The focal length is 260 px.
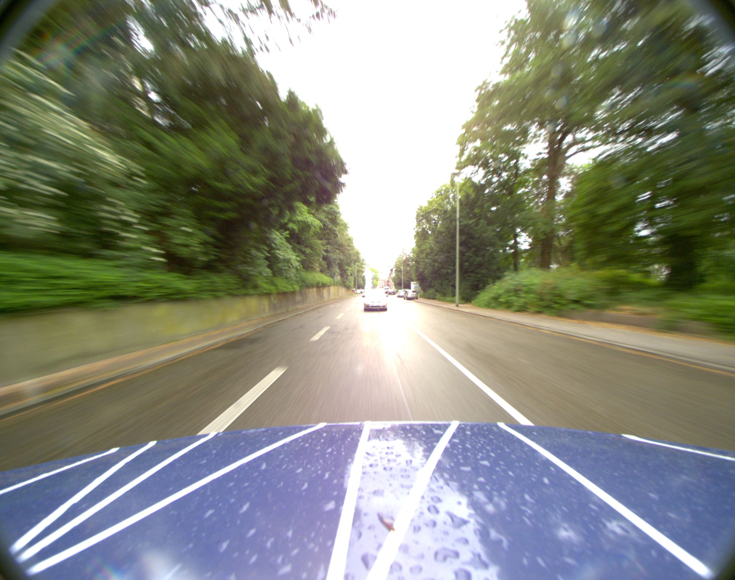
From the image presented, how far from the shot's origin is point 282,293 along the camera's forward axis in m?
17.6

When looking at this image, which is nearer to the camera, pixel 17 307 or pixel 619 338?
pixel 17 307

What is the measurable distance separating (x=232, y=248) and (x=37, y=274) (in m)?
6.26

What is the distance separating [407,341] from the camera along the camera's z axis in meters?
8.06

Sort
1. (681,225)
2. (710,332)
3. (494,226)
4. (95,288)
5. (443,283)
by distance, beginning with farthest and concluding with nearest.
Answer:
(443,283), (494,226), (681,225), (710,332), (95,288)

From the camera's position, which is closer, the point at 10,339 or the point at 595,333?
the point at 10,339

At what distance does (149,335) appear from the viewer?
7198 millimetres

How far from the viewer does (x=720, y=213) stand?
5.84 m

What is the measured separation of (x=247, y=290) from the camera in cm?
1293

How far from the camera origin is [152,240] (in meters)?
8.54

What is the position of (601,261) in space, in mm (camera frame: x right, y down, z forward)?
(9322, -1261, 10336)

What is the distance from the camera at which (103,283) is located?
5933 millimetres

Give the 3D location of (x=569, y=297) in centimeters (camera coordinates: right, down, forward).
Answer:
(829, 20, 1065)

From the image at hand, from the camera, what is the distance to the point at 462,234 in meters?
21.2

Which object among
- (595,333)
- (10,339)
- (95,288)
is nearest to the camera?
(10,339)

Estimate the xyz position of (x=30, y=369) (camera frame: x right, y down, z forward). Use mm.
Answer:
(-6124, 1386, 4672)

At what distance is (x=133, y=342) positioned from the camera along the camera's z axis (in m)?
6.72

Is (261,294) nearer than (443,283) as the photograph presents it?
Yes

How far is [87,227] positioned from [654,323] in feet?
50.4

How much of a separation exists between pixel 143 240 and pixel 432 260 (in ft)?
79.9

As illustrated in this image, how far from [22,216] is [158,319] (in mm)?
3560

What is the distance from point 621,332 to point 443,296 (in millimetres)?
20868

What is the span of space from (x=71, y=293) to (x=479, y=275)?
2129cm
